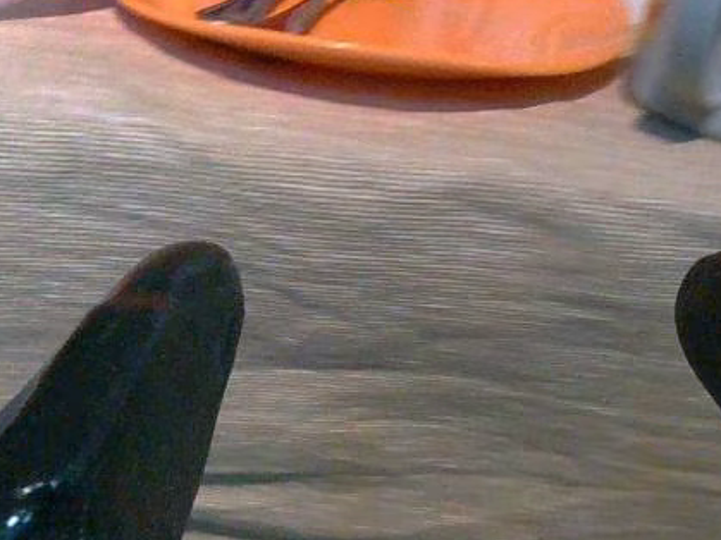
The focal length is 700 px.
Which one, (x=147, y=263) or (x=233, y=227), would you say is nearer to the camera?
(x=147, y=263)

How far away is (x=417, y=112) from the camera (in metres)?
0.20

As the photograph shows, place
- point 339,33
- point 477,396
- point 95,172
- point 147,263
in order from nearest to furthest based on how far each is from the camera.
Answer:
1. point 147,263
2. point 95,172
3. point 477,396
4. point 339,33

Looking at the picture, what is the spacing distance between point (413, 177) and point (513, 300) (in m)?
0.04

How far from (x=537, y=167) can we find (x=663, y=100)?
0.07 meters

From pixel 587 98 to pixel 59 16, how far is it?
186mm

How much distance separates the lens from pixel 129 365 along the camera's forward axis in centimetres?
6.9

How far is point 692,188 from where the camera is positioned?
17.9 centimetres

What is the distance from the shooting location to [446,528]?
0.828 ft

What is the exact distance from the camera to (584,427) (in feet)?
0.69

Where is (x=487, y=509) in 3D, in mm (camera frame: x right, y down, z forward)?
(44, 82, 242)

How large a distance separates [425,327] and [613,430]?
2.74 inches

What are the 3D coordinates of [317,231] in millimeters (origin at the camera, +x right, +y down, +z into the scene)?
(-11, -10, 178)

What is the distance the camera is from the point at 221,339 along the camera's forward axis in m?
0.09

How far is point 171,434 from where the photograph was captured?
7.6cm

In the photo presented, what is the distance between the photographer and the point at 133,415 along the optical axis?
67 mm

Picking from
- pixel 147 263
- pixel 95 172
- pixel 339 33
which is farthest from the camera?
pixel 339 33

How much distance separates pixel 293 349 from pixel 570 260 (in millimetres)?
81

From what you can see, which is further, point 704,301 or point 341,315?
point 341,315

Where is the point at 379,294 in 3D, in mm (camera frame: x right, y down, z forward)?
(5, 7, 188)

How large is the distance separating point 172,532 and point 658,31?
0.21 m

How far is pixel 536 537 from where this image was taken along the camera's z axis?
24.9 cm

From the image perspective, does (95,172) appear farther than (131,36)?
No
